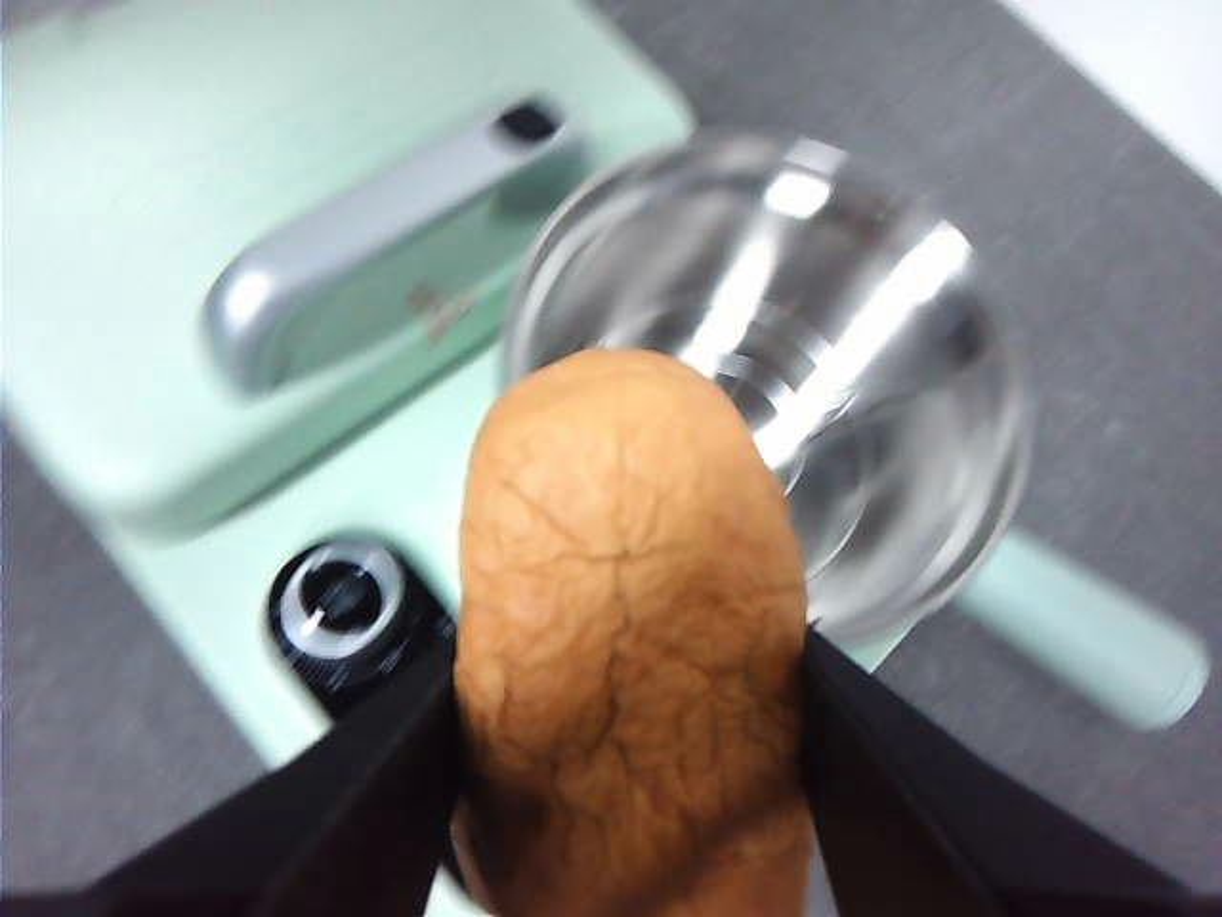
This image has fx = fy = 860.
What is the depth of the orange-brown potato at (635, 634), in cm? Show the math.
True size ≈ 4.4 cm
Opposite edges: (459, 639), (803, 630)
Apparent size = √((803 − 459)² + (639 − 630)²) = 344 px
Distance = focal length × true size / apparent size = 860 × 4.4 / 344 = 11.0 cm
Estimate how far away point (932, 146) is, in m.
0.489
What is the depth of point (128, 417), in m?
0.256
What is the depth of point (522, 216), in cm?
30.1
